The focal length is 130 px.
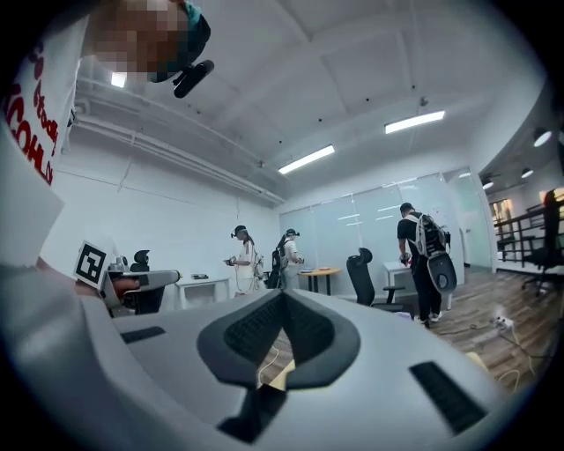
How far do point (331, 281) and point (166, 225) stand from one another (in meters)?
3.488

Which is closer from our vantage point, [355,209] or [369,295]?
[369,295]

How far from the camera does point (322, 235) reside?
10.171 feet

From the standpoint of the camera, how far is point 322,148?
80.98 inches

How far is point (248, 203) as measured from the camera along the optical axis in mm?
3398

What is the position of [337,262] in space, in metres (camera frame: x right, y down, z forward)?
(1.237, 0.868, 2.788)

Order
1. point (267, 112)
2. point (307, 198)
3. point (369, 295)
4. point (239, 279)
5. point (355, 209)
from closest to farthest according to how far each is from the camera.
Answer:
point (369, 295) < point (239, 279) < point (267, 112) < point (355, 209) < point (307, 198)

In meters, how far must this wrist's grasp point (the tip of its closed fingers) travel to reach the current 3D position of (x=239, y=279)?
1.975

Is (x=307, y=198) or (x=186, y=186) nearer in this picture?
(x=186, y=186)

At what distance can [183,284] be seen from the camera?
147.1 cm

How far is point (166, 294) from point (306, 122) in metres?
4.097

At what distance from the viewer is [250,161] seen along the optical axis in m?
2.939

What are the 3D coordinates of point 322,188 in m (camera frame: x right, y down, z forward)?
(1.038, -0.885, 3.287)

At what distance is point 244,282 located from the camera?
1782mm

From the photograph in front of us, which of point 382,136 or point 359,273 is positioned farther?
point 382,136

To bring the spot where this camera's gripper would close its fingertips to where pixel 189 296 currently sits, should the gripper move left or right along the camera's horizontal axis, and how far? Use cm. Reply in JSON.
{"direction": "left", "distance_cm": 163.3}

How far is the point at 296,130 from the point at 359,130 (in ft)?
4.557

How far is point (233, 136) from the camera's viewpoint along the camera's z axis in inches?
102.05

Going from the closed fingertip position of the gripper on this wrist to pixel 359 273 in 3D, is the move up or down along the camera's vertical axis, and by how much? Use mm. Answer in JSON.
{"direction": "down", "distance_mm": 424}

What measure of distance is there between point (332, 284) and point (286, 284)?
48.08 inches

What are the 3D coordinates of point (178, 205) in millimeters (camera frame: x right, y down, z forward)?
(-1886, -322, 2068)

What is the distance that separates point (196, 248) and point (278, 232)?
2.379m

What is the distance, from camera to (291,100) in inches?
74.94

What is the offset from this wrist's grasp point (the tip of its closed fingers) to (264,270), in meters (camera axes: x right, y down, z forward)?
(-0.436, 1.196, 3.255)

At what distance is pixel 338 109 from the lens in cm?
200.4

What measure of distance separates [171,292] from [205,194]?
197.8 cm

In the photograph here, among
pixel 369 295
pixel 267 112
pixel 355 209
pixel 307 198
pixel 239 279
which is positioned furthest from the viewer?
pixel 307 198
